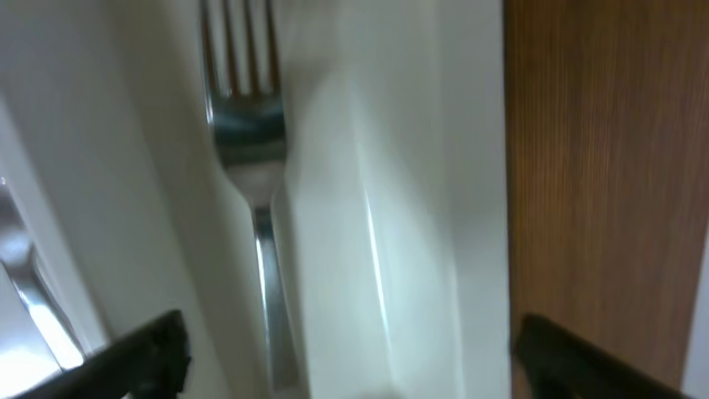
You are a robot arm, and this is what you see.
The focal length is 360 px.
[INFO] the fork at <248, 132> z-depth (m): 0.12
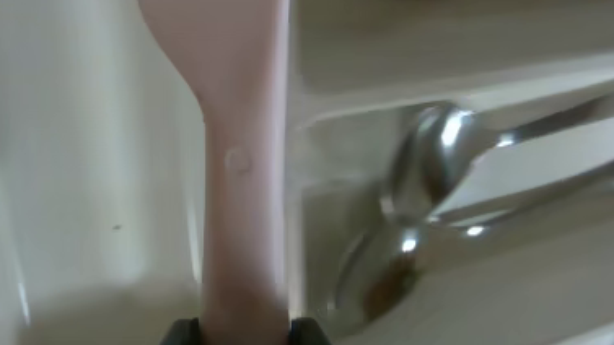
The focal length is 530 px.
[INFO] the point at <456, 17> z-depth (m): 0.18
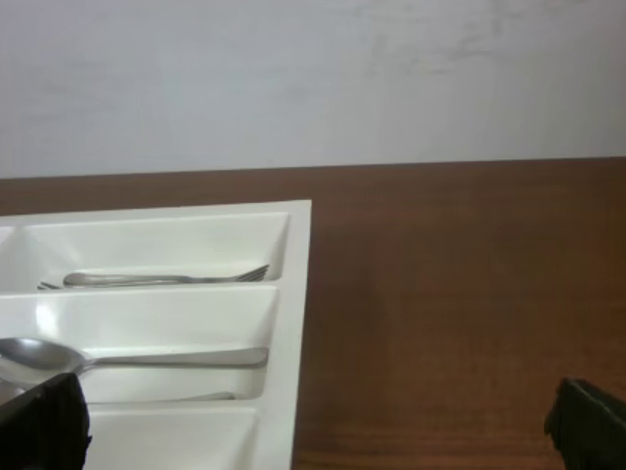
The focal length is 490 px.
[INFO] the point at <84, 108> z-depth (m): 0.60
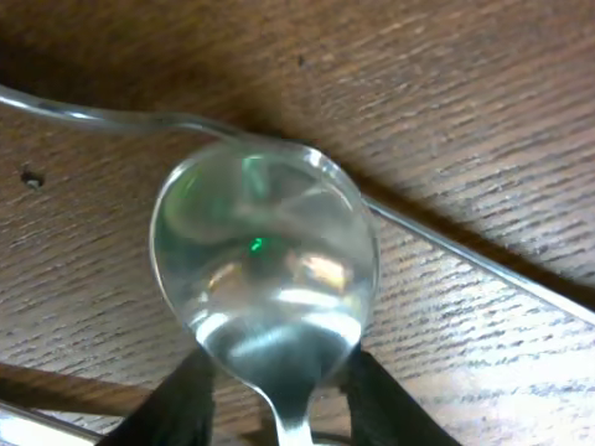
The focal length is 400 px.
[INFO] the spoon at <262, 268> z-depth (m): 0.08
